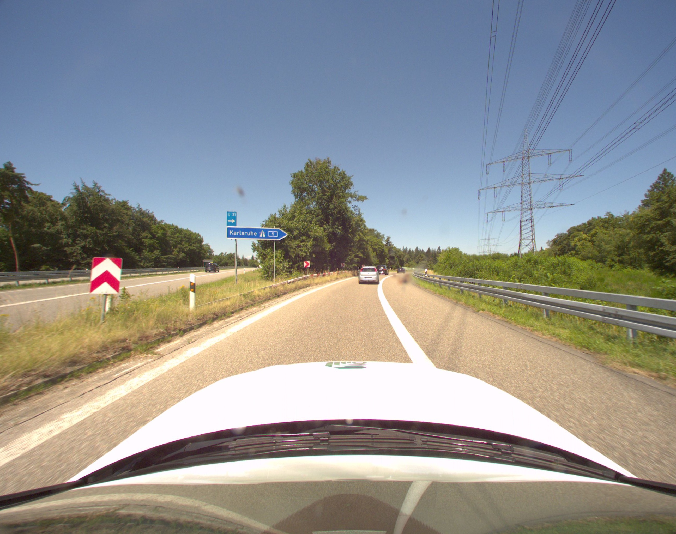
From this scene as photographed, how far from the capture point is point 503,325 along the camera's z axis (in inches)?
252

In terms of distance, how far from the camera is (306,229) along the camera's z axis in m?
26.9

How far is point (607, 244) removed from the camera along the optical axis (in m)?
61.4

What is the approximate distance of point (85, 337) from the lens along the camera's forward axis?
3.85 m

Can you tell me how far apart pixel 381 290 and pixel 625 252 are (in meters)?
65.7

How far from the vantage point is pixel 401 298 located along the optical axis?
1133cm

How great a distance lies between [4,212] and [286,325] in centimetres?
7384

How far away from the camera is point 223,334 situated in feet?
17.6

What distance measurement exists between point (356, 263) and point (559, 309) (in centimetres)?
5749

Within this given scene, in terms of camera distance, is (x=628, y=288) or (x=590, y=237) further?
(x=590, y=237)

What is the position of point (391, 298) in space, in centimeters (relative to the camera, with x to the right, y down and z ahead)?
(220, 146, 1131)

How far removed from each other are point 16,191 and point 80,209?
8.93 meters

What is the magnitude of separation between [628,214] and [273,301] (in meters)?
72.4

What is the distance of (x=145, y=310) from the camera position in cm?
526

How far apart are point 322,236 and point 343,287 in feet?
38.4

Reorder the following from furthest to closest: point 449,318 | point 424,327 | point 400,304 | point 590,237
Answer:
point 590,237 → point 400,304 → point 449,318 → point 424,327

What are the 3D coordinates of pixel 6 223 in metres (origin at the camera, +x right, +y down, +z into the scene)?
(-69.51, -8.53, 52.30)

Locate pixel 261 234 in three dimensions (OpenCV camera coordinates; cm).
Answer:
(-555, -209, 1732)

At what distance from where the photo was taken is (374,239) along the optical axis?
3126 inches

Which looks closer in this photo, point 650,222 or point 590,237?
point 650,222

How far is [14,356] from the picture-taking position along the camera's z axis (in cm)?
313

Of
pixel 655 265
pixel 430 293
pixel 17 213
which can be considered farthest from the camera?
pixel 17 213

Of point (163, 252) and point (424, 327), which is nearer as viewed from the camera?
point (424, 327)
